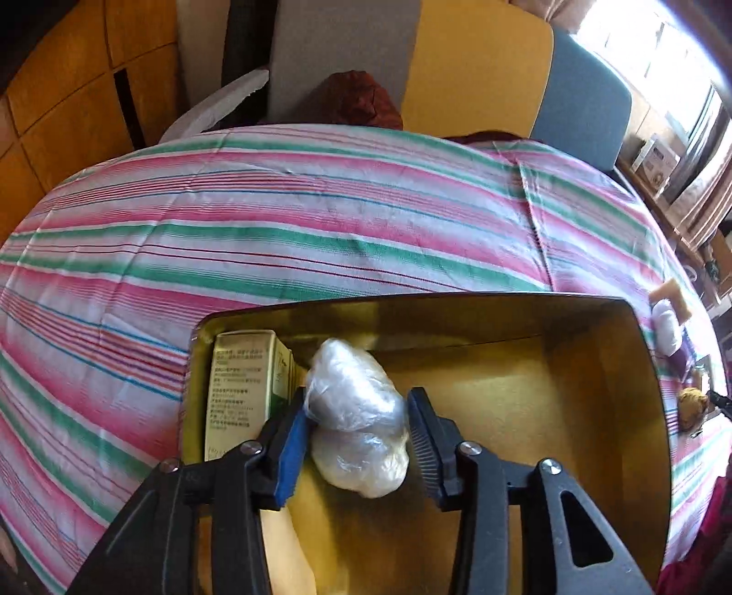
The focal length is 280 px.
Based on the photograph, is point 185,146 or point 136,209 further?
point 185,146

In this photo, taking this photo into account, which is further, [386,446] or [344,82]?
[344,82]

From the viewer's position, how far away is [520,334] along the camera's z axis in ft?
0.543

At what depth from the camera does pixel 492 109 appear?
54.7 centimetres

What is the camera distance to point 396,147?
0.263m

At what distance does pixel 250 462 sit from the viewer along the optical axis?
0.221 ft

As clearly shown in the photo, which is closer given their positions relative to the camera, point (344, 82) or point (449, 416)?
point (449, 416)

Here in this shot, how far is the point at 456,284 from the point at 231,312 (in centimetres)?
14.7

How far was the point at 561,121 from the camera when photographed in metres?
0.504

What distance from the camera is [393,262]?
0.193 metres

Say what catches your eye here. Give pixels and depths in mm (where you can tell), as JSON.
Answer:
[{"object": "gold-lined open box", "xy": [594, 412]}, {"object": "pale green carton", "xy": [243, 389], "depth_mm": 106}]

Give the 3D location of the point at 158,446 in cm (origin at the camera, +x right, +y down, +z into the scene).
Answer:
(-11.8, 7.5, 12.0)

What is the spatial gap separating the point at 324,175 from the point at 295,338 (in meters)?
0.172

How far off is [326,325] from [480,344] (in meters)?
0.101

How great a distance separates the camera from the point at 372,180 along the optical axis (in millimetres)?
234

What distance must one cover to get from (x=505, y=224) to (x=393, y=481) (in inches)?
9.34

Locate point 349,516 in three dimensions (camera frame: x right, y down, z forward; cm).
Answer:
(-0.5, 10.0, 11.6)

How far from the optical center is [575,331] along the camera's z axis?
16.8 cm
